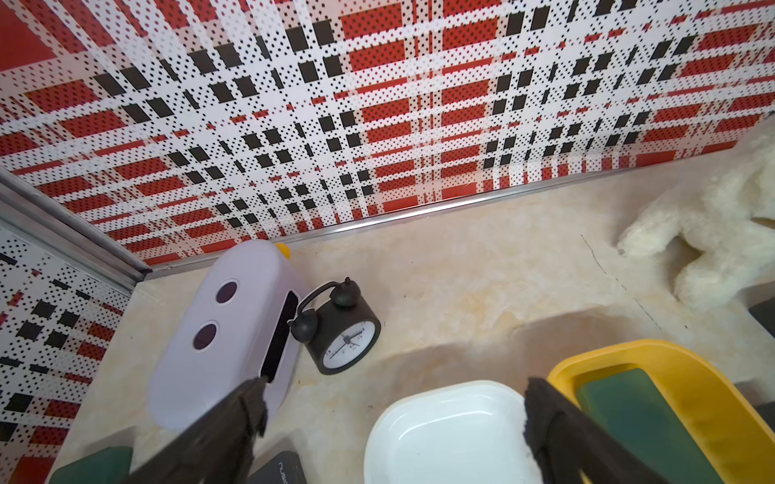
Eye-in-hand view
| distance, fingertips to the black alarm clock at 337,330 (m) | 0.214 |
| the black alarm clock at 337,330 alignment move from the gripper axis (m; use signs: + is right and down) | (-0.059, 0.129) |
